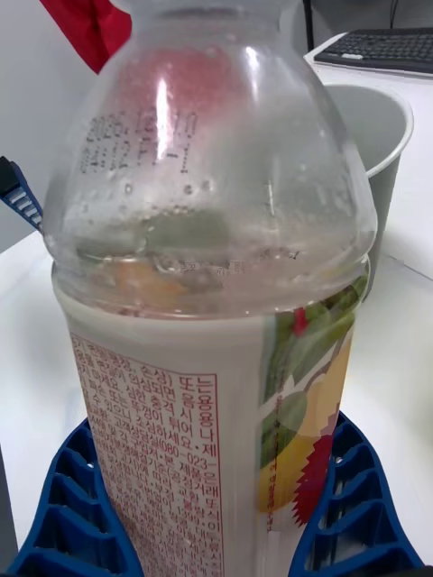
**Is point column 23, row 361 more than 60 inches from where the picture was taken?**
no

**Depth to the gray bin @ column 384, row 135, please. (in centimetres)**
37.5 centimetres

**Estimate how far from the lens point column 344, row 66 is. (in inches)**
34.4 inches

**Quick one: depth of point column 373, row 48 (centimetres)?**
85.4 centimetres

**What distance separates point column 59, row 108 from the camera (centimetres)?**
134.4 centimetres

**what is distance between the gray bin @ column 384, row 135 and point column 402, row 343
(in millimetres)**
239 millimetres

